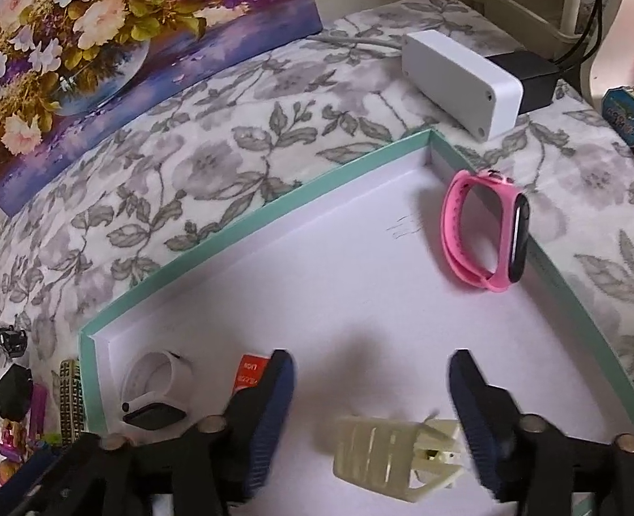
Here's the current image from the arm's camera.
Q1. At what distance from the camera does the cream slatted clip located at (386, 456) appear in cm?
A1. approximately 11.7 centimeters

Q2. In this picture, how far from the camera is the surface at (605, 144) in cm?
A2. approximately 19.7 centimeters

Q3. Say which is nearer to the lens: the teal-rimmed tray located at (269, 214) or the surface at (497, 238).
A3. the surface at (497, 238)

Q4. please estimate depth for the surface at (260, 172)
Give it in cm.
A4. approximately 26.8 centimeters

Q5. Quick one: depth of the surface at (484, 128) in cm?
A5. approximately 21.4 centimeters

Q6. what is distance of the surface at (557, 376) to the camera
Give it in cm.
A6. approximately 14.3 centimeters

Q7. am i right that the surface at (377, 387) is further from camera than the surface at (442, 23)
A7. no

